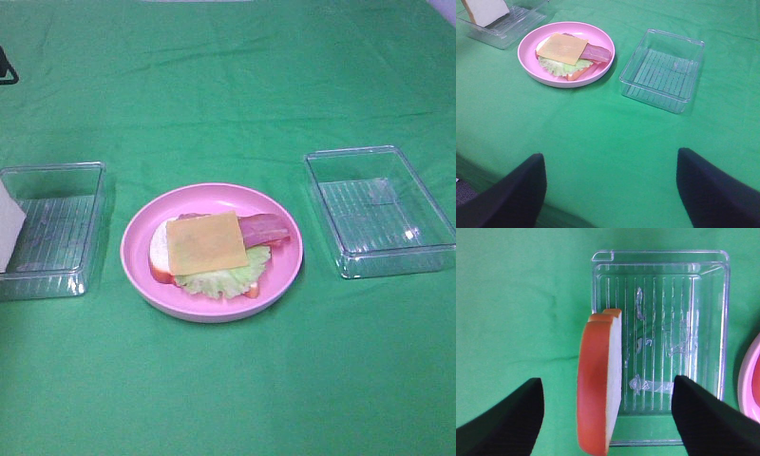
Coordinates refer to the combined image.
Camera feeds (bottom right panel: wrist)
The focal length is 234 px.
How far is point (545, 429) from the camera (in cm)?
29.1
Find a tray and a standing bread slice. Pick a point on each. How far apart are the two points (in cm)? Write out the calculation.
Tray: at (670, 298), depth ~ 27.7 cm
Standing bread slice: at (593, 385), depth ~ 14.5 cm
Offset across the image ~ 10.9 cm
Depth offset = 27.7 - 14.5 = 13.2 cm
Total distance = sqrt(offset across the image**2 + depth offset**2) = sqrt(10.9**2 + 13.2**2) = 17.1 cm
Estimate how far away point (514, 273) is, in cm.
26.6
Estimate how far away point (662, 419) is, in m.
0.30
